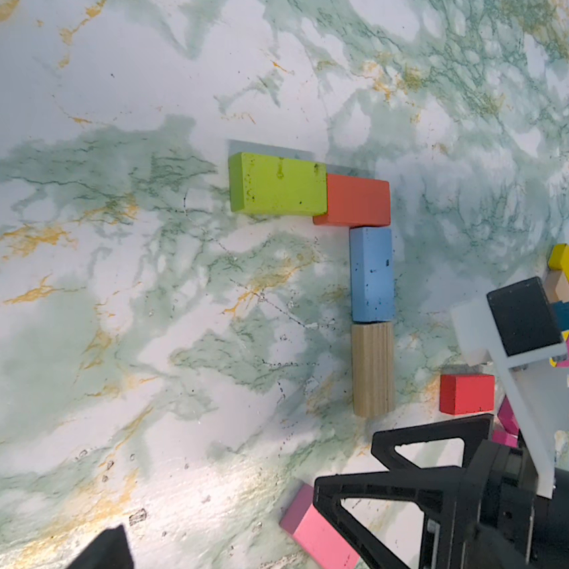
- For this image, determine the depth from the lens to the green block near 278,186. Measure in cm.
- 25.9 cm
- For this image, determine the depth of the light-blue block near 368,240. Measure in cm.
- 30.5 cm
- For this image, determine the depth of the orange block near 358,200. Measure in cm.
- 29.9 cm
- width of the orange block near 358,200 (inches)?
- 1.2 in
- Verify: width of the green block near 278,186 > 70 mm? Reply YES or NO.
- NO
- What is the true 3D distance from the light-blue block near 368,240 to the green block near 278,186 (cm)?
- 7.9 cm
